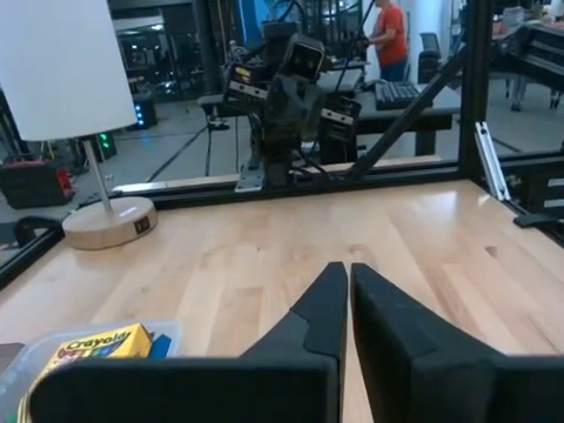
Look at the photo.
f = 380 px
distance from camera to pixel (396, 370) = 65 millimetres
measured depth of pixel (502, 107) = 4859 millimetres
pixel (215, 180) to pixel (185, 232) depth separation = 211 millimetres
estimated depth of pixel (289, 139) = 691 millimetres
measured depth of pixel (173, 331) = 344 millimetres
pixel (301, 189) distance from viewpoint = 709 millimetres
